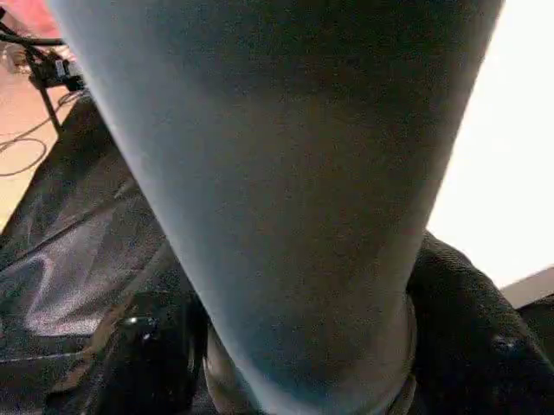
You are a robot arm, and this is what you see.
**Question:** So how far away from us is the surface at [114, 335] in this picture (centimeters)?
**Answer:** 6.1 centimeters

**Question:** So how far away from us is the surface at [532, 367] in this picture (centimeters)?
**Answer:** 5.6 centimeters

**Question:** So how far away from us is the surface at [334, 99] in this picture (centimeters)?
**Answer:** 4.0 centimeters

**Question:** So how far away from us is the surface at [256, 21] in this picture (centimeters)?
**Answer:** 3.6 centimeters

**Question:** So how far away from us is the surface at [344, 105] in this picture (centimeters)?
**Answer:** 4.1 centimeters

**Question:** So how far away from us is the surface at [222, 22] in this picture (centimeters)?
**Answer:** 3.6 centimeters

